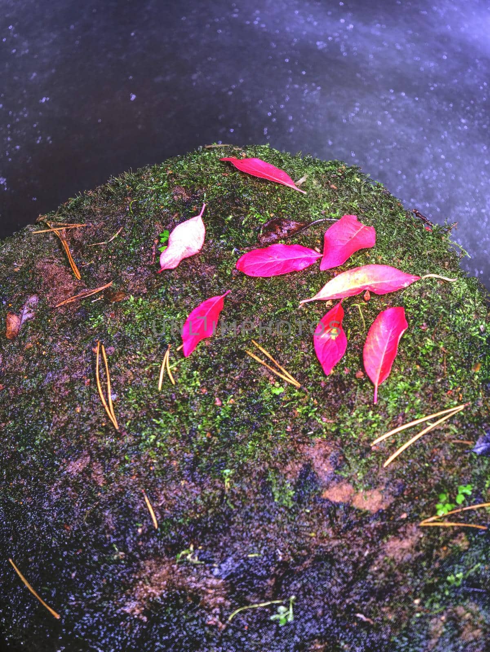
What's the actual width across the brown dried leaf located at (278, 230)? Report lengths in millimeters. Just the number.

14

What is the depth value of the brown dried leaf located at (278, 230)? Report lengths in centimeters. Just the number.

35

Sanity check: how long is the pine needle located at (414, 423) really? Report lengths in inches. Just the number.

2

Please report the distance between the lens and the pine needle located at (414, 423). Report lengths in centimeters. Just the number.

29

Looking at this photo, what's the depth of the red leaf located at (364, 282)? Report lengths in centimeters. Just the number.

33

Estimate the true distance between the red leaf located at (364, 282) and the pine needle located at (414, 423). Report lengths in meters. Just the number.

0.09

